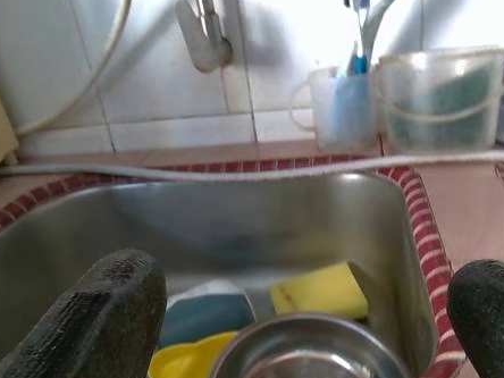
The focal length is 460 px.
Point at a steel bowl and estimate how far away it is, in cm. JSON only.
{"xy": [304, 370], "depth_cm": 35.8}
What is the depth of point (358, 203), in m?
0.459
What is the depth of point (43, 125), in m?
0.568
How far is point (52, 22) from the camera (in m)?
0.513
